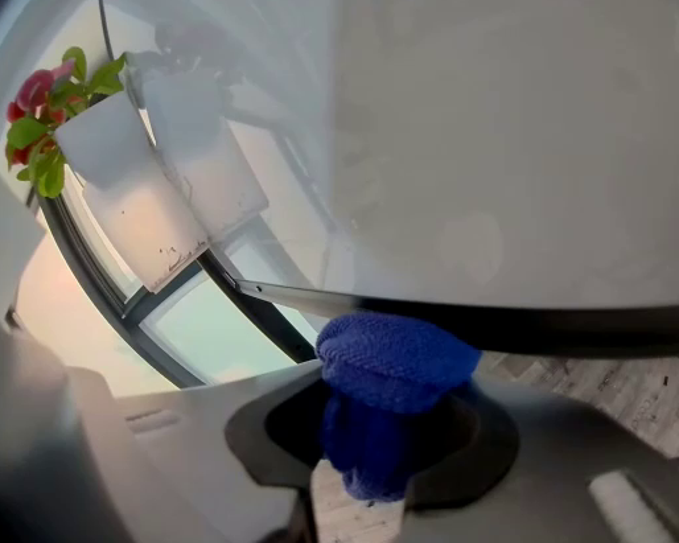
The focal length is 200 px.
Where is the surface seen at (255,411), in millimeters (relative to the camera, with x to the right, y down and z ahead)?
(-30, 47, 60)

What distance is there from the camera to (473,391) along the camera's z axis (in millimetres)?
60

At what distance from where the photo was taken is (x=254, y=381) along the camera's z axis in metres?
0.077

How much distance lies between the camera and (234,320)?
876 mm

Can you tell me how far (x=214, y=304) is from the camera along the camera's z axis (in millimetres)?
826

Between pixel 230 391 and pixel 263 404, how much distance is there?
1.6cm

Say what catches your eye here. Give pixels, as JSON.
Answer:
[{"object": "black frame strip", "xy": [585, 324]}, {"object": "blue cloth", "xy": [393, 366]}]

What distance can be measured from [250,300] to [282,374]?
0.710 feet

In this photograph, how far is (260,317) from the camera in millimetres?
288

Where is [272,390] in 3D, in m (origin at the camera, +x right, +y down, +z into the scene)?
(-0.027, 0.046, 0.071)

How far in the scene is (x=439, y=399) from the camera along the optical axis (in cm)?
6.5

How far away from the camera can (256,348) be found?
96.7 cm

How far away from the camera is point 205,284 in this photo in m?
0.779
